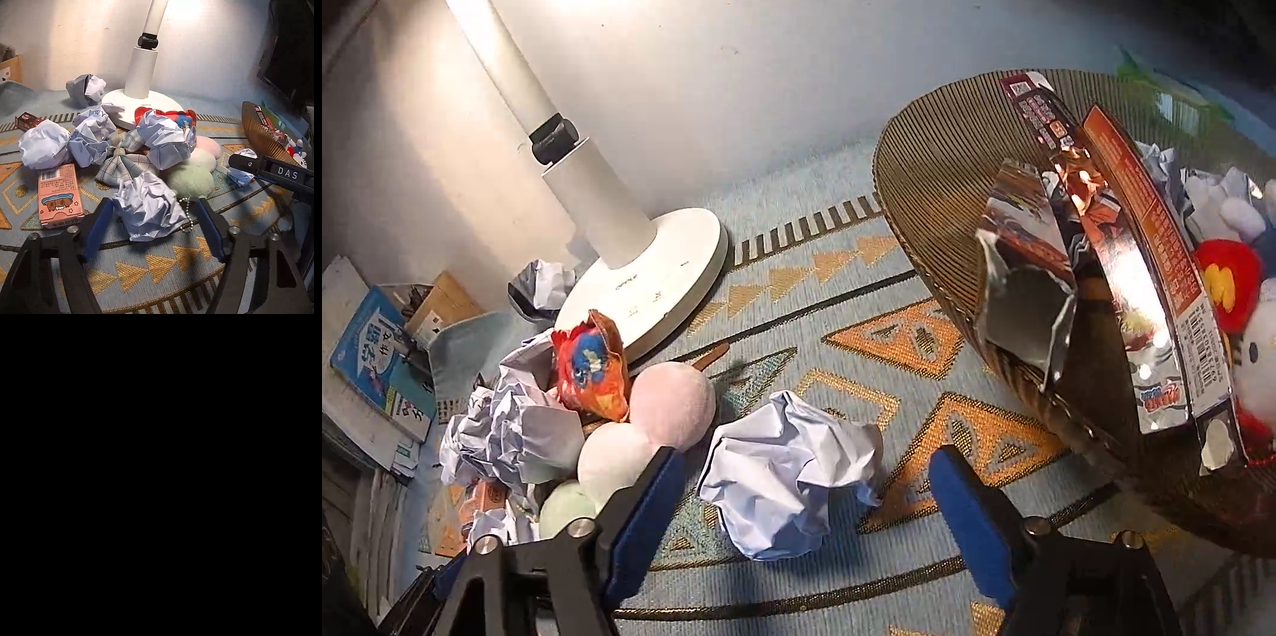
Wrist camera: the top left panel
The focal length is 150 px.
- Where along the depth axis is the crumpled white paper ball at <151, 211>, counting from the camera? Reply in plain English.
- The crumpled white paper ball at <151, 211> sits about 0.099 m away.
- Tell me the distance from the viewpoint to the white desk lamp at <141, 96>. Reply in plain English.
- Maybe 0.276 m.
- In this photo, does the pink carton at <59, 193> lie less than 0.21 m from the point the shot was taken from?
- yes
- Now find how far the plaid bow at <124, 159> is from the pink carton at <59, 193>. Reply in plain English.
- They're about 0.075 m apart.
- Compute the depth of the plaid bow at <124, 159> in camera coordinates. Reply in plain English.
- 0.153 m or so.
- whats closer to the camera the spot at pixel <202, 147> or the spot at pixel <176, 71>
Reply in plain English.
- Closer: the spot at pixel <202, 147>
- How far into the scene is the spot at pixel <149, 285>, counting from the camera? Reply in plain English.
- Roughly 0.088 m.
